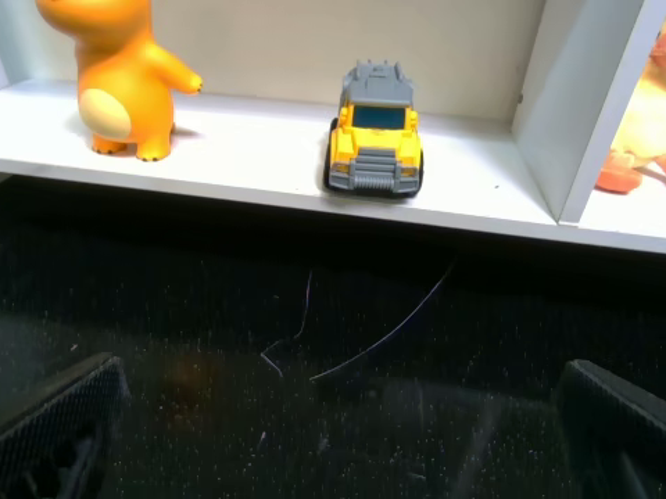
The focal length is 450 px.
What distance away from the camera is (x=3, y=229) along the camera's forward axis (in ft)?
1.351

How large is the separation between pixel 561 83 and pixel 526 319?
0.174 meters

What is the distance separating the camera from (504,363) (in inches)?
12.38

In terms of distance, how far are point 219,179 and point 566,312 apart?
0.287 meters

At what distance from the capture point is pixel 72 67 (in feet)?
1.572

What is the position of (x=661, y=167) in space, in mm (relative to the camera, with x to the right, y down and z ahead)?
(262, -66, 368)

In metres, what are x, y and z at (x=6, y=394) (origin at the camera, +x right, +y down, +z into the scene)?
(-0.200, 0.089, 0.264)

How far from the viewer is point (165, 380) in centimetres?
28.2

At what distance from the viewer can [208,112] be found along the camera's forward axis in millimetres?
421

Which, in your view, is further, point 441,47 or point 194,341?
point 441,47

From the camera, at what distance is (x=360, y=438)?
0.259 metres

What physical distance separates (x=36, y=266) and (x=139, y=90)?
0.184m

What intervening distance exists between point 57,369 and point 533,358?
0.321 m

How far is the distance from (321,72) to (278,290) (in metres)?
0.227

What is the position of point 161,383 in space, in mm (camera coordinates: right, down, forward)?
(-109, 85, 280)

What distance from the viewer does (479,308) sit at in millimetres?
361

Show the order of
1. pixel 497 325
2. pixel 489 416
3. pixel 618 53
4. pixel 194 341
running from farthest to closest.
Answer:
pixel 497 325 > pixel 194 341 > pixel 489 416 > pixel 618 53

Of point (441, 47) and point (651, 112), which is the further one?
point (441, 47)

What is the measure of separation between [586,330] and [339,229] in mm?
224

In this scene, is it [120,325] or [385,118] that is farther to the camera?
[120,325]

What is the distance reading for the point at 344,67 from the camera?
1.446 feet

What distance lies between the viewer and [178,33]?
443 mm

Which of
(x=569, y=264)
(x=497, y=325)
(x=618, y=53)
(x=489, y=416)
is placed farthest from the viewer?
(x=569, y=264)
